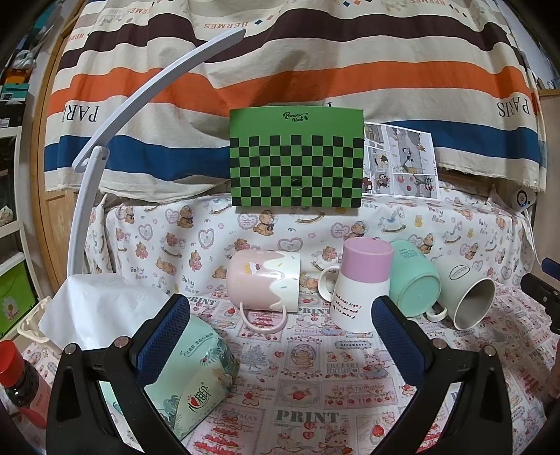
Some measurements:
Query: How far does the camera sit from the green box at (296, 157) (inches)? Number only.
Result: 10.1
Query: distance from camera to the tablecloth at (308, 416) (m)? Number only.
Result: 0.133
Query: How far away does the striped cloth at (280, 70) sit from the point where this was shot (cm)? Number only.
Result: 27.7
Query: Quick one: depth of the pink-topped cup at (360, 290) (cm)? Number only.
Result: 22.8
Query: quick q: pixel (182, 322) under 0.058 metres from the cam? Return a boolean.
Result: False
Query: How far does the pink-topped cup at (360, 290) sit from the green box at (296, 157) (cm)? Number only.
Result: 17.7
